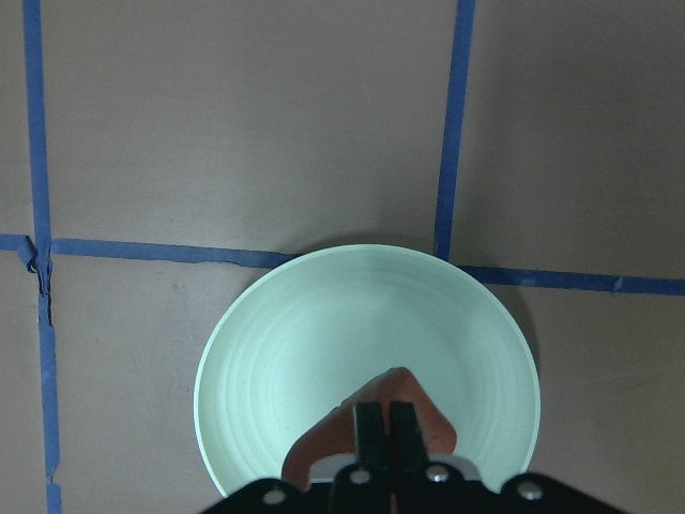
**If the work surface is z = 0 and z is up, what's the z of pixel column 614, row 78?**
0.0 cm

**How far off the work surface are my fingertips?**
14.2 cm

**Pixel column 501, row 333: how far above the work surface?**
2.1 cm

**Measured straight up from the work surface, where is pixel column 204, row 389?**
2.5 cm

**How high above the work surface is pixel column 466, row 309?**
1.6 cm

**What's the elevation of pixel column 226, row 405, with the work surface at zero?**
1.7 cm

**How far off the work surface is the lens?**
29.0 cm

